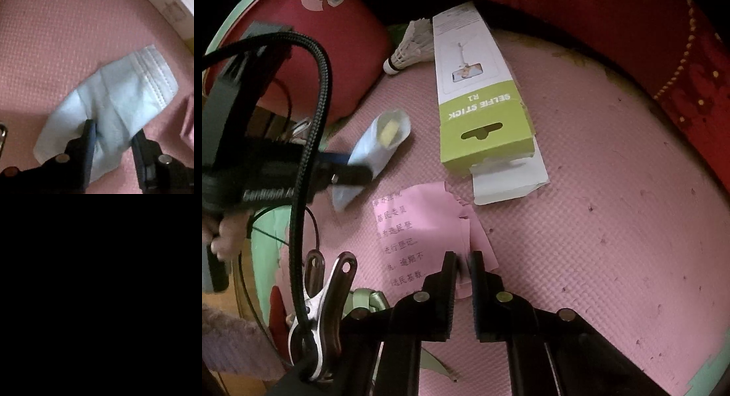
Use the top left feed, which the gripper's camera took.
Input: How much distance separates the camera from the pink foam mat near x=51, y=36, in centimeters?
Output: About 13.4 centimeters.
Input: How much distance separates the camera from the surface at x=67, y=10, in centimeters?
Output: About 13.3 centimeters.
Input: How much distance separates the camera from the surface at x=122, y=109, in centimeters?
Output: About 11.2 centimeters.
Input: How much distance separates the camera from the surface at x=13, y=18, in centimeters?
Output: About 13.1 centimeters.
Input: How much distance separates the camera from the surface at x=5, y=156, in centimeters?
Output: About 14.0 centimeters.
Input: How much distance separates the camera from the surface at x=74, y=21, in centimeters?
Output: About 13.4 centimeters.
